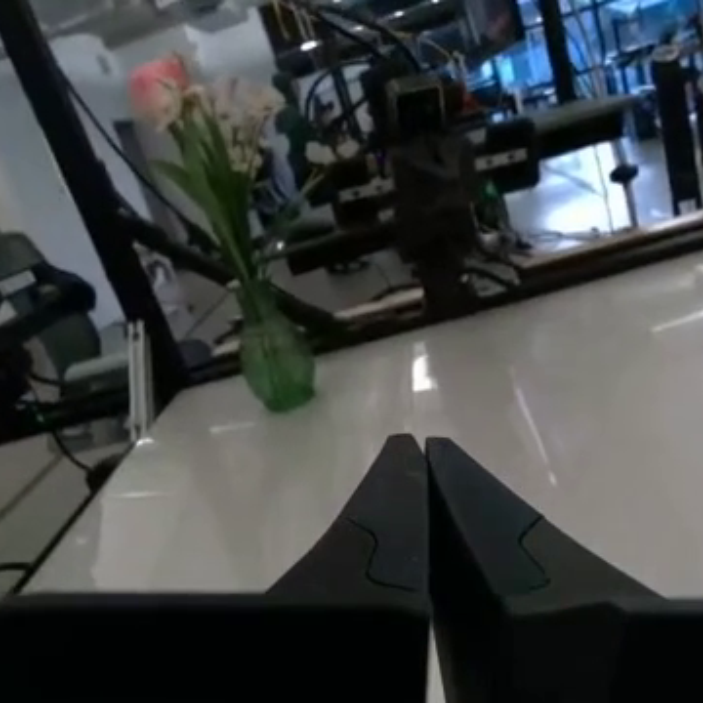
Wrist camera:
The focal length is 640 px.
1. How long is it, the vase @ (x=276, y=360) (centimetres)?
13.2 cm
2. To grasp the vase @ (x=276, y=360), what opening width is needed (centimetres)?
6.5 cm
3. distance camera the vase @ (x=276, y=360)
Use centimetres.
62.0 cm
